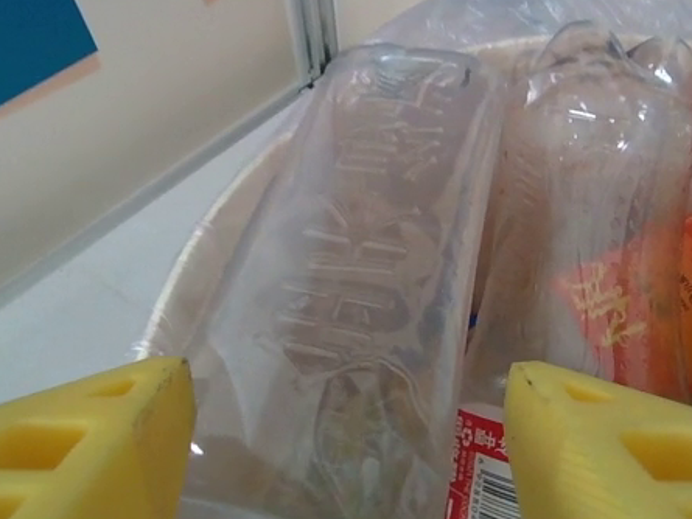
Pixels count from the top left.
Q1. Could you work out how far sideways the hand must move to line up with the red barcode label located at (x=484, y=480) in m? Digits only. Count right as positive.
A1. +0.035

Q2. In the approach direction, what's the distance between the fingertips and the red barcode label located at (x=484, y=480) in m? Digits only.
A2. 0.035

